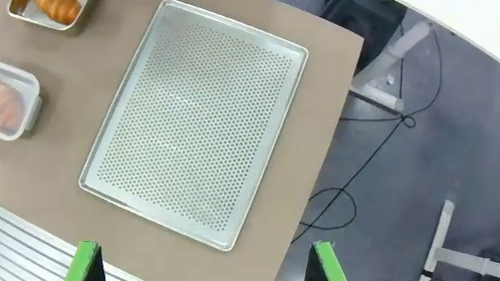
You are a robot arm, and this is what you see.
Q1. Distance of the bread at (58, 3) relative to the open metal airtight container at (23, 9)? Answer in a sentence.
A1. The segment joining the open metal airtight container and the bread has a length of 4.6 in.

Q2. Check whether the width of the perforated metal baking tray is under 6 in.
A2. No

